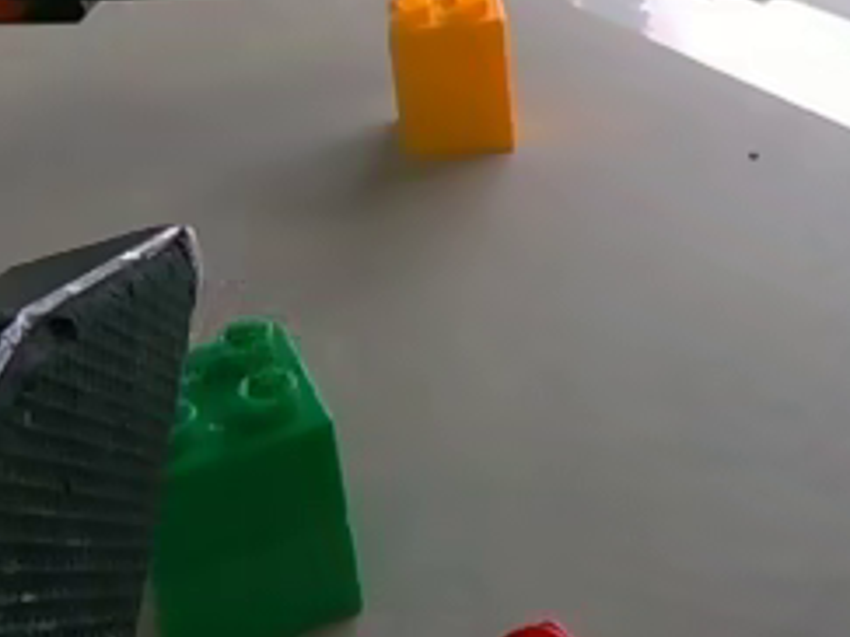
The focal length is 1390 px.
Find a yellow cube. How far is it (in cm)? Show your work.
Position in the image: (445, 33)
Edge pixels: (392, 71), (510, 60)
Size in pixels = sqrt((510 - 392)**2 + (71 - 60)**2) = 119 px
Actual size ~ 3.1 cm
Distance = focal length * actual size / size in pixels = 1390 * 3.1 / 119 = 36.2 cm
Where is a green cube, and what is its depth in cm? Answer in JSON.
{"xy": [250, 540], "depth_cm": 21.0}
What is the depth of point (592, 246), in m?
0.320
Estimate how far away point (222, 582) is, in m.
0.210
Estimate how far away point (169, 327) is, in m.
0.098
